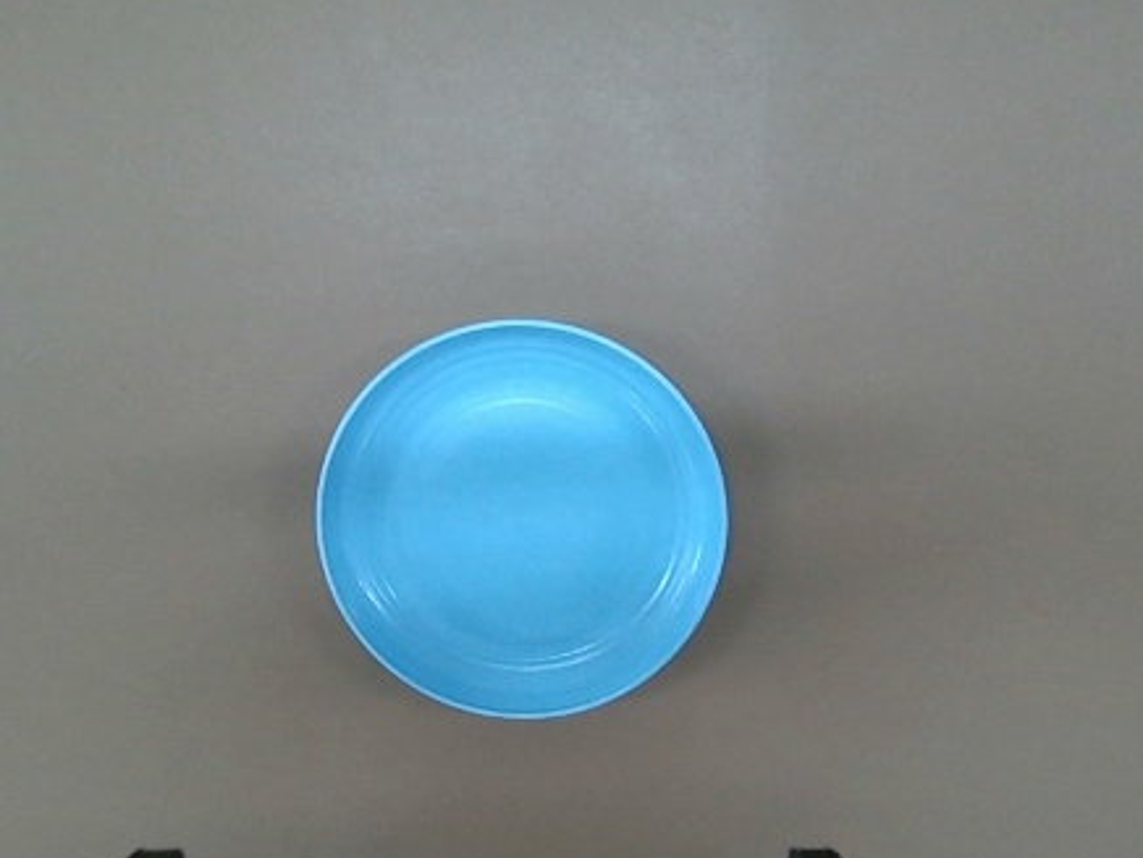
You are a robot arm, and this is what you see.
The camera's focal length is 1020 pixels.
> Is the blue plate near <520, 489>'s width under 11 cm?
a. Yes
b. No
b
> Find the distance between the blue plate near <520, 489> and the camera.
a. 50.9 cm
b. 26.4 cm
a
